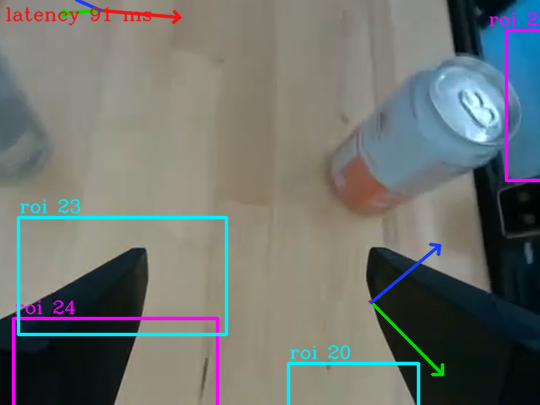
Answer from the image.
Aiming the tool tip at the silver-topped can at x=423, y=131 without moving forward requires 10.0 cm to the right and 1.9 cm up.
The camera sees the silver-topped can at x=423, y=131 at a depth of 20.5 cm.
